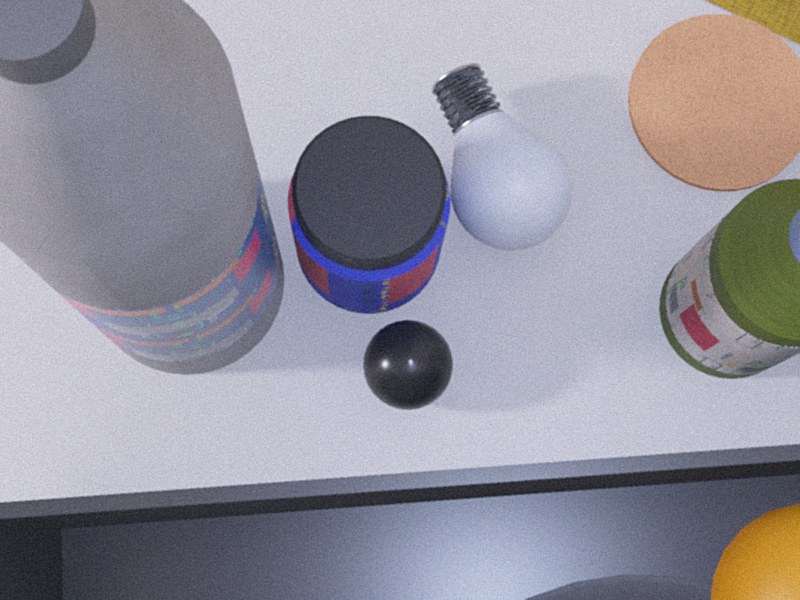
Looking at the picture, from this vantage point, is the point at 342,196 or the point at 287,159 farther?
the point at 287,159

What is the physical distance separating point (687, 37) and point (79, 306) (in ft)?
1.077

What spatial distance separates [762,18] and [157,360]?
988 millimetres

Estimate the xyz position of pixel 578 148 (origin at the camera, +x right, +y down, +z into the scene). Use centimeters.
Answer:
(8.4, -7.2, 63.5)

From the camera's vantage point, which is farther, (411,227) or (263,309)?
(263,309)

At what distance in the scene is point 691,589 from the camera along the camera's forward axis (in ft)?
1.757

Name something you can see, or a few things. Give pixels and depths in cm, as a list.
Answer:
- jar (368, 213): 52.6 cm
- ball (408, 364): 57.3 cm

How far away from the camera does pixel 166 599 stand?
587mm

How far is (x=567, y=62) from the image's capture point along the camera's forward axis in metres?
0.643

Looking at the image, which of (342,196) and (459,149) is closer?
(342,196)

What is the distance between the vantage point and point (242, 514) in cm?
58.4

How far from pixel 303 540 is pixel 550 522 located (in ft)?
0.360

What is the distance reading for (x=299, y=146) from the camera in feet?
2.072

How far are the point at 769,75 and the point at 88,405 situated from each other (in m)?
0.354

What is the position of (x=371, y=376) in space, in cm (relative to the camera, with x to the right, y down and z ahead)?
(-1.2, 3.3, 58.2)

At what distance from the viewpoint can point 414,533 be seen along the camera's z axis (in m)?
0.595

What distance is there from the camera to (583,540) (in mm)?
596

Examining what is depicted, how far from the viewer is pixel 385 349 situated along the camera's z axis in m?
0.577
